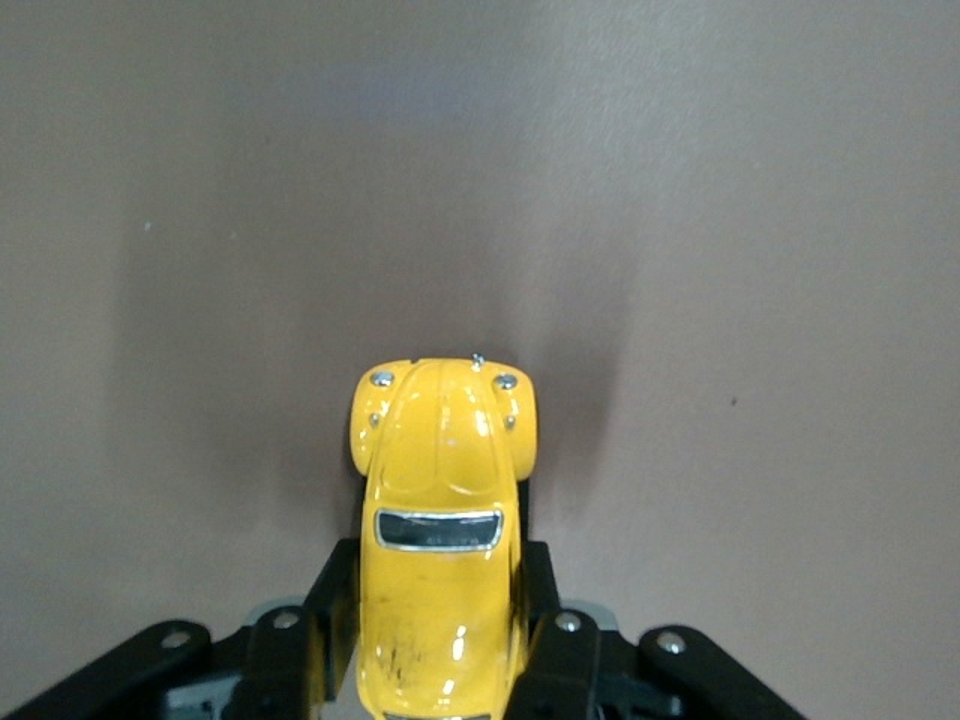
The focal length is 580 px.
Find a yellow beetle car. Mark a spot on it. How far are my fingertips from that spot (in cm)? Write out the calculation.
Where the fingertips would meet: pixel (445, 573), depth ~ 16.4 cm
Yellow beetle car: pixel (441, 428), depth ~ 13.3 cm
Ahead = object depth - fingertip depth = 13.3 - 16.4 = -3.1 cm
Right of the fingertips ~ 0.1 cm
Down from the fingertips ~ -4.5 cm
Distance = sqrt(ahead**2 + right**2 + down**2) = sqrt((-3.1)**2 + 0.1**2 + (-4.5)**2) = 5.5 cm
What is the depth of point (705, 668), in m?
0.10
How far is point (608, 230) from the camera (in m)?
0.16
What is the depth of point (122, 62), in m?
0.15
